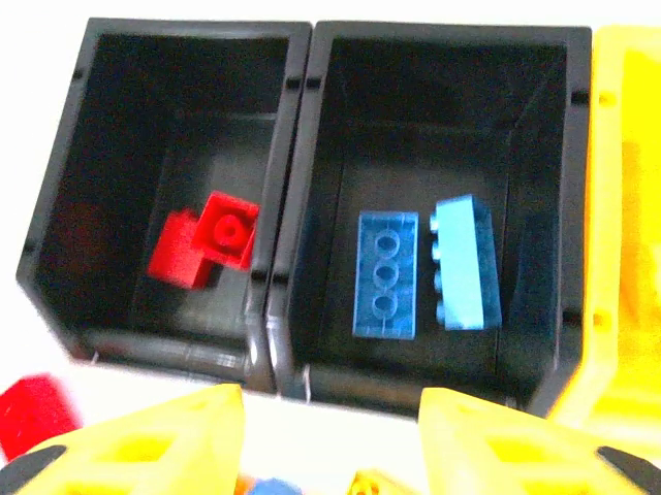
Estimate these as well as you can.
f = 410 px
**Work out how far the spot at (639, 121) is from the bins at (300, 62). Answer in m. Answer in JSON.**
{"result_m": 0.182}

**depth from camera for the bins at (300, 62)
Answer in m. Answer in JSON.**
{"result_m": 0.185}

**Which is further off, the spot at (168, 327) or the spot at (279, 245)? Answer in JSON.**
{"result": "spot at (168, 327)"}

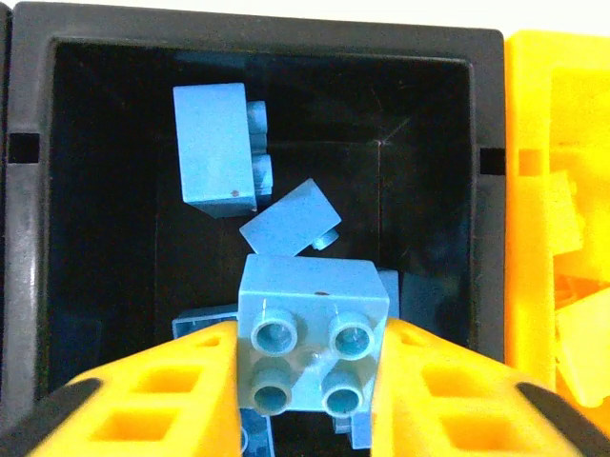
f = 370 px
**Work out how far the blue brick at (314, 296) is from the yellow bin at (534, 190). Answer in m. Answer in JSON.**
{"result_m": 0.062}

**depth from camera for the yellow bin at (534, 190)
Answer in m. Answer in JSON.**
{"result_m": 0.093}

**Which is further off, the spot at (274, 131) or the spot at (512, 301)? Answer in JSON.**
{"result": "spot at (274, 131)"}

